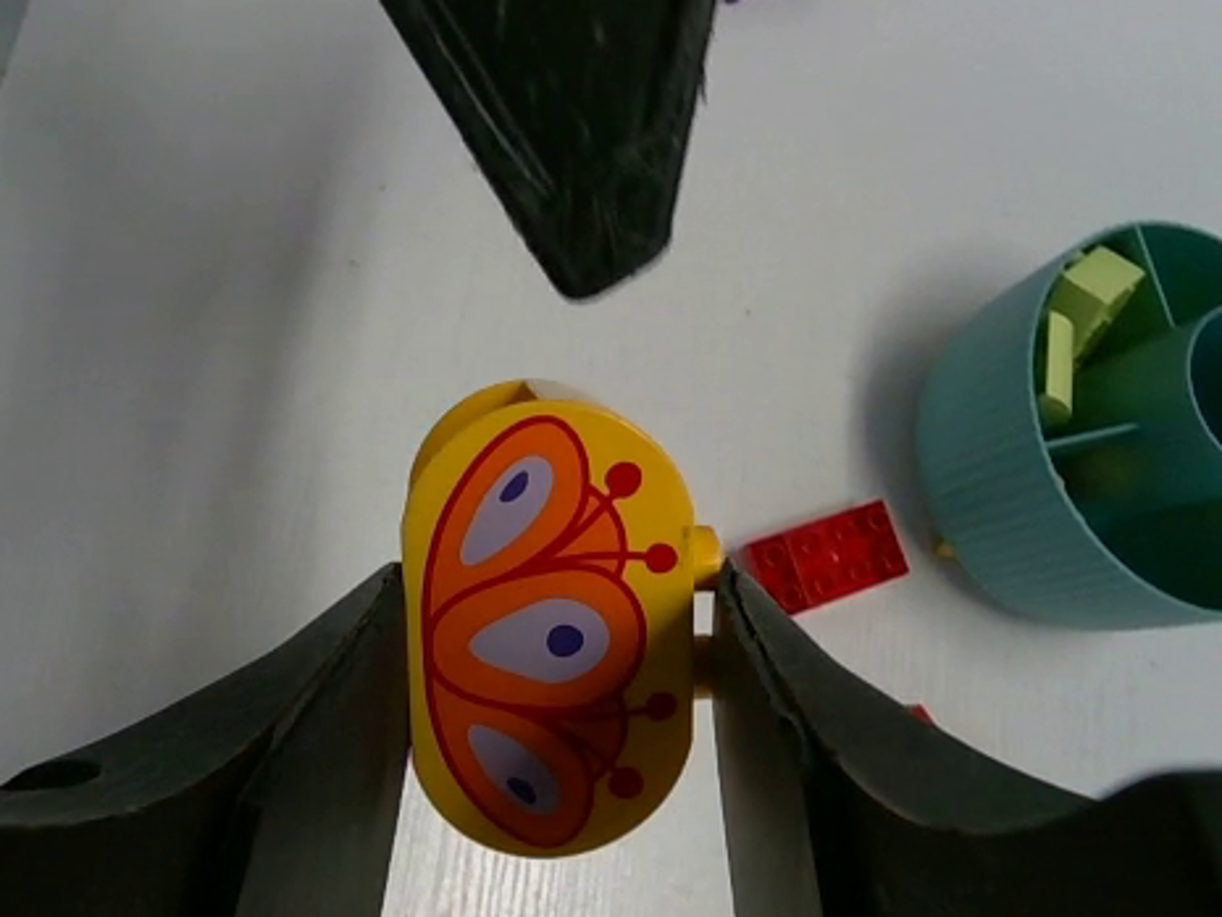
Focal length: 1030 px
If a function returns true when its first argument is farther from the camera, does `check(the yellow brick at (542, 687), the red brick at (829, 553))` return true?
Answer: No
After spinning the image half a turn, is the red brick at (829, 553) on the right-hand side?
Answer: No
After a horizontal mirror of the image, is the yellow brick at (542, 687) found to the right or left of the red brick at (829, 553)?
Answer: Right
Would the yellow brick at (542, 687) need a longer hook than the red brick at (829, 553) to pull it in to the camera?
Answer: No
